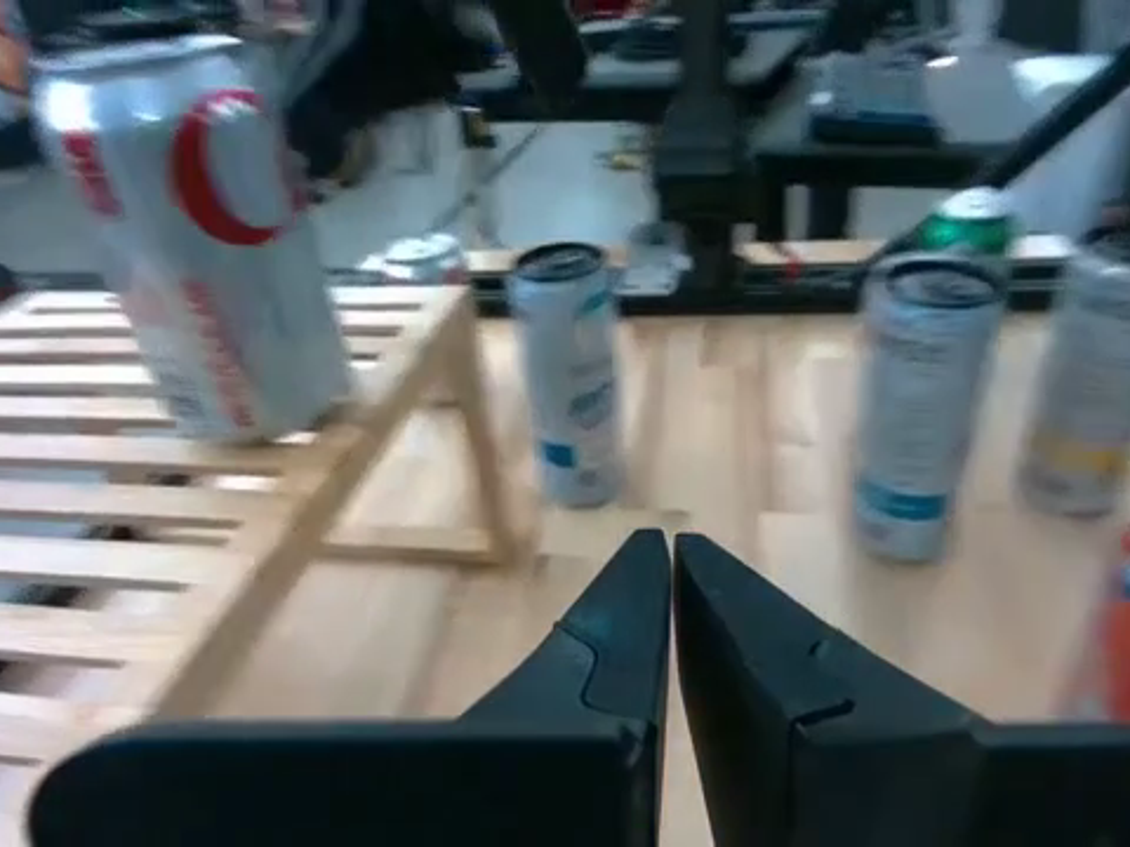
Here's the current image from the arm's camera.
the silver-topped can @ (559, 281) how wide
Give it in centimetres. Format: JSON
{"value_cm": 5.2}
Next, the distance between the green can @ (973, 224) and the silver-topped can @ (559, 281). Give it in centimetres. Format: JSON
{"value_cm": 31.0}
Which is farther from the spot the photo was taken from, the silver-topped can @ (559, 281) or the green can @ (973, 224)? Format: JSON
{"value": "green can"}
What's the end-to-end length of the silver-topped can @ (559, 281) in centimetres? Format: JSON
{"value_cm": 16.1}
